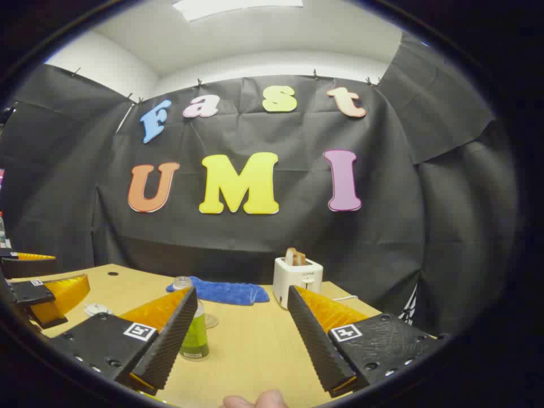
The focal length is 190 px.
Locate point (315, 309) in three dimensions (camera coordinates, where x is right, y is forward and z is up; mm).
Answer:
(32, 102, -79)

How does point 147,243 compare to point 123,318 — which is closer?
point 123,318

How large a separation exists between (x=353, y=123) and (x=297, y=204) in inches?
23.01

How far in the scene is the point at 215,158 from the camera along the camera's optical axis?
0.79 meters

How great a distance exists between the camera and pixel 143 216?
0.72 metres

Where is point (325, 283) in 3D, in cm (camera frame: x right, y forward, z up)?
(24.5, 70.2, -38.6)

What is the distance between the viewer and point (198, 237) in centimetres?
69.6

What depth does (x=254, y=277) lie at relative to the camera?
2.268ft

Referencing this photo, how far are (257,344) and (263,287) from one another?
1.298 ft

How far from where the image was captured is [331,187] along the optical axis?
721mm

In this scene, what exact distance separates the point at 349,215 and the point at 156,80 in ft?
7.50

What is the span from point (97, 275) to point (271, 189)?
886mm

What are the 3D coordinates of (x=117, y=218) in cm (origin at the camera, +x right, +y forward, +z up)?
(-82.2, 71.3, -8.4)

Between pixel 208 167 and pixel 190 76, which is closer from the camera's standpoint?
pixel 208 167

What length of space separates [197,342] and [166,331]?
209mm

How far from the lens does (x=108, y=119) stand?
760 millimetres

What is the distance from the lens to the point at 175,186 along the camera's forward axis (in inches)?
29.90

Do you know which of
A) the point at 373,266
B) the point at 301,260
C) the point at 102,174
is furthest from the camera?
the point at 102,174

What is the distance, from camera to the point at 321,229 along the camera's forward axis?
0.70m

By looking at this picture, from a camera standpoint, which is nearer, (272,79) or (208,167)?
(208,167)

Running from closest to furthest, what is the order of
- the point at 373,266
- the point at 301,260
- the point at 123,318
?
the point at 123,318 → the point at 301,260 → the point at 373,266

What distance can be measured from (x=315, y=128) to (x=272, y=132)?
0.21 meters

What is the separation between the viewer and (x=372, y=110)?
0.80 m
